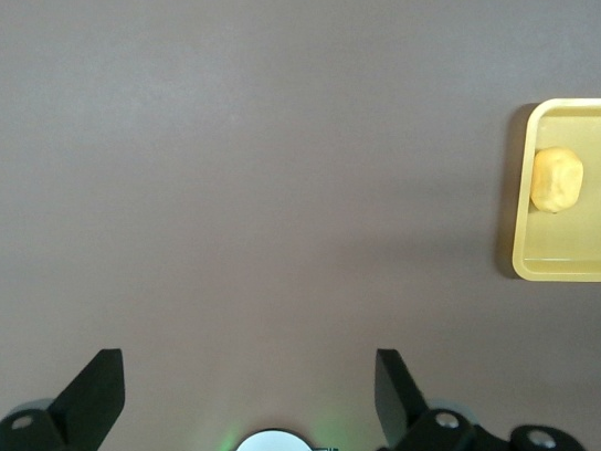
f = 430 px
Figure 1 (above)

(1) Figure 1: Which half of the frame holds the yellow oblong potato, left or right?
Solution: right
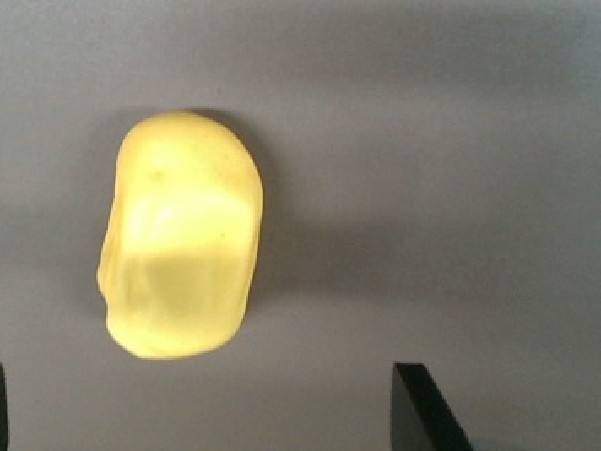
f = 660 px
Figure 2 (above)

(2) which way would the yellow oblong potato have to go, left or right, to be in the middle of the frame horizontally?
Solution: right
